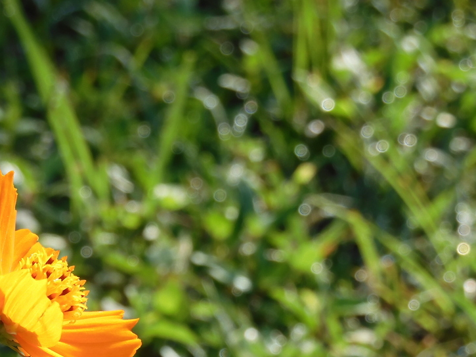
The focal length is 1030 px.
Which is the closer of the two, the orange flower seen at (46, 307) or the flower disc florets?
the orange flower

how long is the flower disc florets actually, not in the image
0.014 meters

